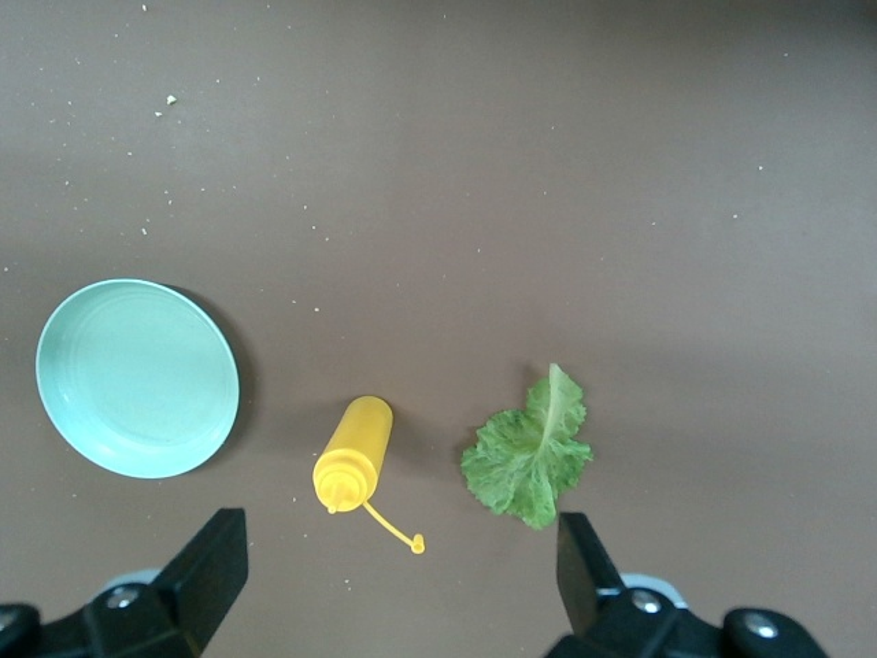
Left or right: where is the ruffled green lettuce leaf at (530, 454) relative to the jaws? right
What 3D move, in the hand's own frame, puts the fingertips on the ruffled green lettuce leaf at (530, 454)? 9.8 cm to the right; 9.6 cm down; 32.9 cm forward
